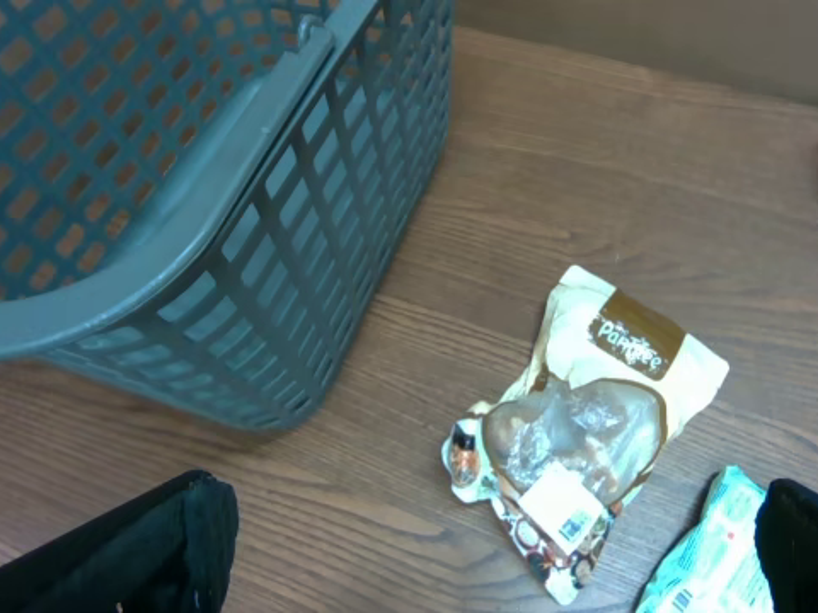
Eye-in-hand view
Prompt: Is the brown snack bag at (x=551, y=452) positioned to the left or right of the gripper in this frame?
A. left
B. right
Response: B

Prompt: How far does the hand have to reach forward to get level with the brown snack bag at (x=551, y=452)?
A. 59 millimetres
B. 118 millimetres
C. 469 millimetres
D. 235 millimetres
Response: D

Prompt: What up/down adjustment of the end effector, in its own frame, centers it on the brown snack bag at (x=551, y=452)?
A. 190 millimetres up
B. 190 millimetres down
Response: B

